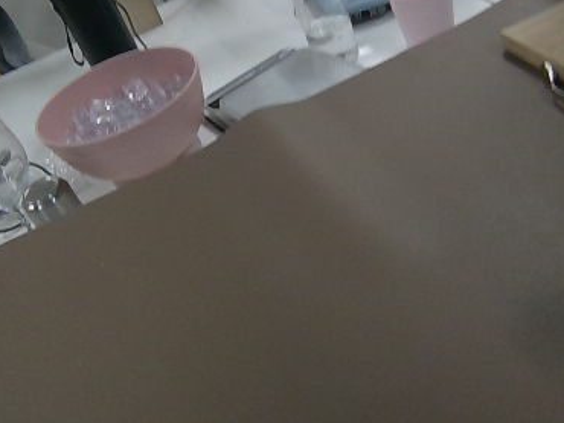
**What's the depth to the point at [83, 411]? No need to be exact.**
45cm.

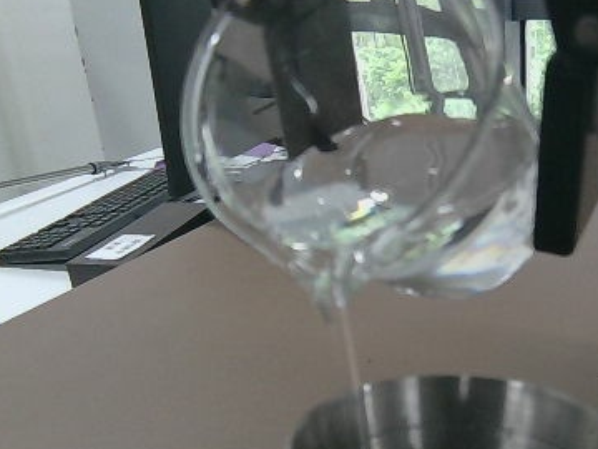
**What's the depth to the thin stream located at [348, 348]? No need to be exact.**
57cm.

